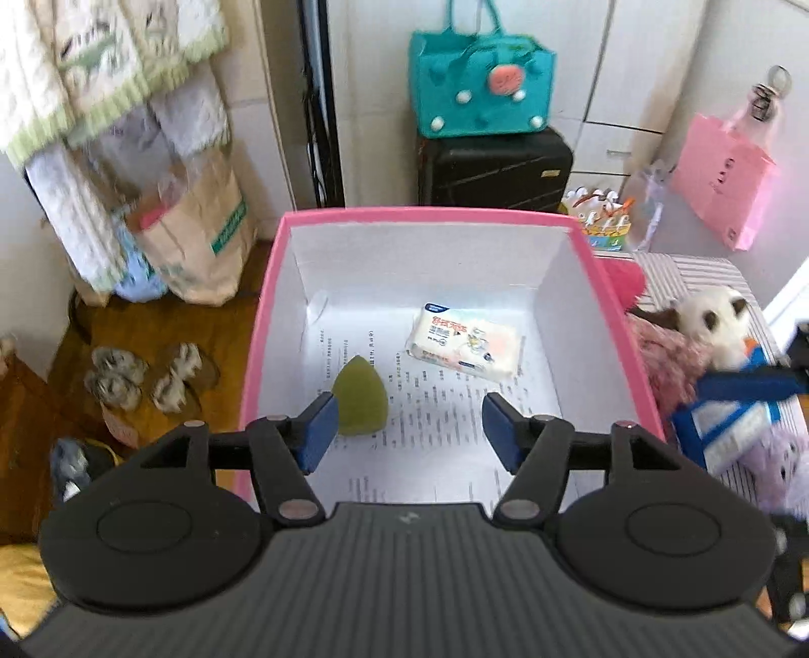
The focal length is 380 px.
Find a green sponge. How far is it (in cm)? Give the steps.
Pixel: (360, 394)
Endpoints: (353, 357), (366, 434)
Size in the image = √((366 − 353)² + (434 − 357)²) = 78 px
Actual size ≈ 5.4 cm
Distance from the camera = focal length × actual size / size in the image = 380 × 5.4 / 78 = 26.3 cm
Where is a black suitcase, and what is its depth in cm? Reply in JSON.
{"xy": [521, 172], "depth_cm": 78.0}
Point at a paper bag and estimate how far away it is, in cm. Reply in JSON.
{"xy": [200, 245], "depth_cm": 81.1}
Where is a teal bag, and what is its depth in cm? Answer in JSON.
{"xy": [470, 83], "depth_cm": 63.8}
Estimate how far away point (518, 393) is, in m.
0.281
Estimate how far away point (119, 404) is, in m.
0.873
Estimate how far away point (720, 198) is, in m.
0.692
